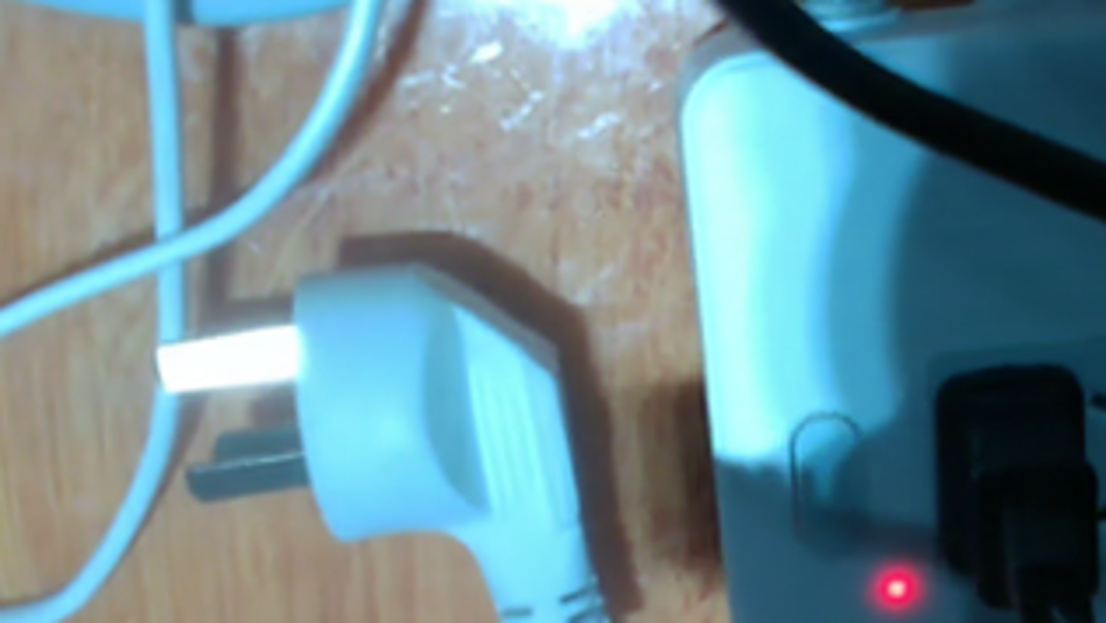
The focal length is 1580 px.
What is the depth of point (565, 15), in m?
0.22
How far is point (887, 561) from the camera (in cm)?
21.3
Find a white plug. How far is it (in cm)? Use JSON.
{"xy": [425, 449], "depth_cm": 20.3}
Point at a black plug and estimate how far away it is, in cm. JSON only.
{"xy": [1016, 484], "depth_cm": 19.5}
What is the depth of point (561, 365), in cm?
23.4
